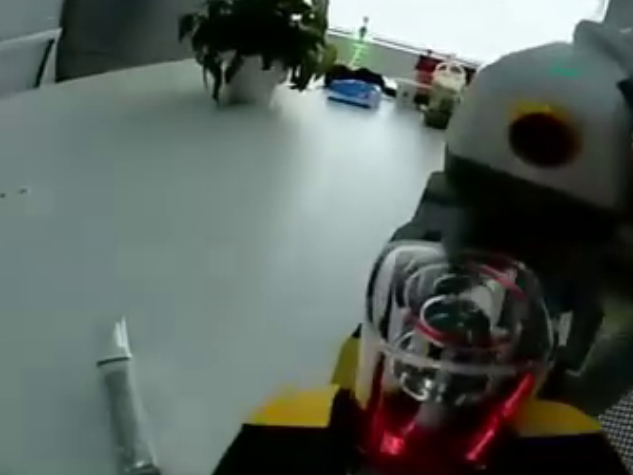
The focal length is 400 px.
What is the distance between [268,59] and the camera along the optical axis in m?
0.817

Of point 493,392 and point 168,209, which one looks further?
point 168,209

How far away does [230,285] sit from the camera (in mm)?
361

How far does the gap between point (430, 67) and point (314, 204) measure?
952 mm

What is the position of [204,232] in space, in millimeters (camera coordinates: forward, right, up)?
(427, -124, 4)

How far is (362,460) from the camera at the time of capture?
9.5cm

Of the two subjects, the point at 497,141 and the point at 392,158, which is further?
the point at 392,158

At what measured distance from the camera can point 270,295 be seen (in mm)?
359

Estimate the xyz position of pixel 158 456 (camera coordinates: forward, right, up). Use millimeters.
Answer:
(209, -107, -133)

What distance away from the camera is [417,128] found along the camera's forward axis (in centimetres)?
99.5

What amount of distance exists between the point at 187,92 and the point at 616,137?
3.358ft

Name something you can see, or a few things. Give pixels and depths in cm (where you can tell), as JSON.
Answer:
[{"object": "white pump bottle", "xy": [130, 417], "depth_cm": 20.0}, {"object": "white table", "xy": [38, 255]}, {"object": "potted plant", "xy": [259, 33], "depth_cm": 79.8}]

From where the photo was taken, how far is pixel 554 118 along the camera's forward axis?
11.2 centimetres

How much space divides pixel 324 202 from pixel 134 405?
37.8cm

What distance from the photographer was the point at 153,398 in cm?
24.6

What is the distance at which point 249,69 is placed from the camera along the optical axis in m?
0.855

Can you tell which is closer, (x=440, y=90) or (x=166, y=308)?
(x=166, y=308)

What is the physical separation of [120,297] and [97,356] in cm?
6.8
